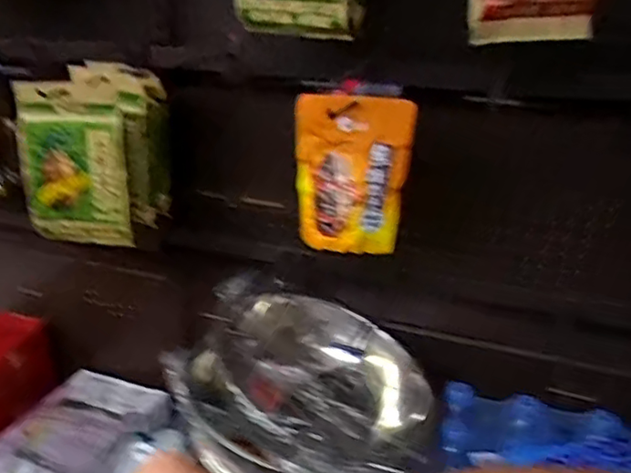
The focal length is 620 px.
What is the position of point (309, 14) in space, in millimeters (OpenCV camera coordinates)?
(-8, -261, 738)

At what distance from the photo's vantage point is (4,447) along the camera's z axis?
3.806ft

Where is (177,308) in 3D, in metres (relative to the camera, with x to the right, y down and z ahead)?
(-0.325, 0.170, 1.421)

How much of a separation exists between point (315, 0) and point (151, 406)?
934 millimetres

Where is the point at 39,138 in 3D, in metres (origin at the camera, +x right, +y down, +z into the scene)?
(-0.388, -0.139, 0.843)

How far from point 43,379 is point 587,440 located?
1.084 m

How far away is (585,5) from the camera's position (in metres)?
0.759

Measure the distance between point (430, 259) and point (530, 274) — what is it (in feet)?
0.540

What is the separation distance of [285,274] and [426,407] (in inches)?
13.32

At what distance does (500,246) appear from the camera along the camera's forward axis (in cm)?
99.9

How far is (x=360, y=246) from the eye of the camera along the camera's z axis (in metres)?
0.844

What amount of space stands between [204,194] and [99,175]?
0.919 feet

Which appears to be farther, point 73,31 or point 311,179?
point 73,31

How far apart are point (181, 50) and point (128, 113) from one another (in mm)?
202

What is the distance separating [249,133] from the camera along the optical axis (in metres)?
1.130

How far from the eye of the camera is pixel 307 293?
1152 mm

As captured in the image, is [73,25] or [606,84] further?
[73,25]

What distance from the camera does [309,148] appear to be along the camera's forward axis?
0.826 m

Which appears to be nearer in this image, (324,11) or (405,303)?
(324,11)

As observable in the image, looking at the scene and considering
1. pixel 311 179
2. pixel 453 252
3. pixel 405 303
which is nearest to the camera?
pixel 311 179

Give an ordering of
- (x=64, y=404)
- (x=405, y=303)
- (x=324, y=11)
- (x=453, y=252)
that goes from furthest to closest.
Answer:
(x=64, y=404)
(x=405, y=303)
(x=453, y=252)
(x=324, y=11)

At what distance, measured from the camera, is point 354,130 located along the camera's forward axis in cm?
81.4

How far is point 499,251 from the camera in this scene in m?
1.003
